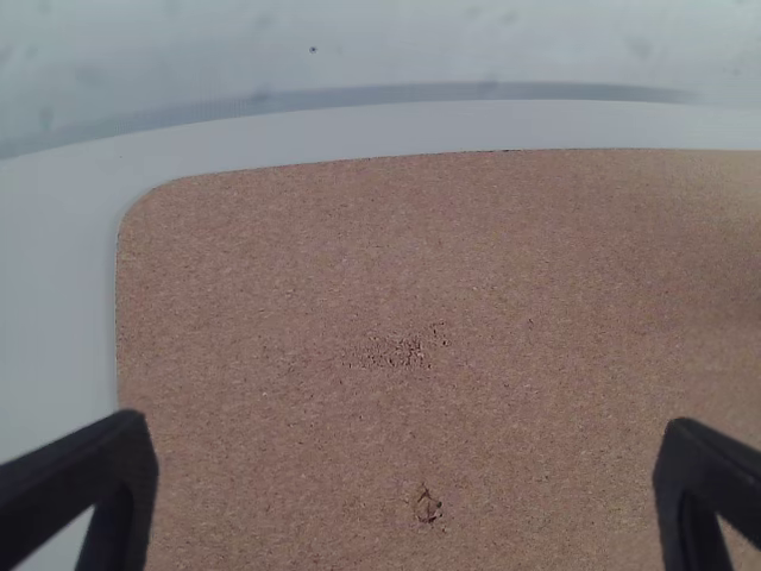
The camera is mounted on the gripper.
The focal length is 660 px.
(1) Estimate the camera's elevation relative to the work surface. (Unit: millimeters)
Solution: It's 250 millimeters up.
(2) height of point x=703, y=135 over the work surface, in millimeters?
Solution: It's 0 millimeters up.
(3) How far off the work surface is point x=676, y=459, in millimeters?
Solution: It's 170 millimeters up.
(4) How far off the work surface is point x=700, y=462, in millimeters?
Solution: It's 177 millimeters up.
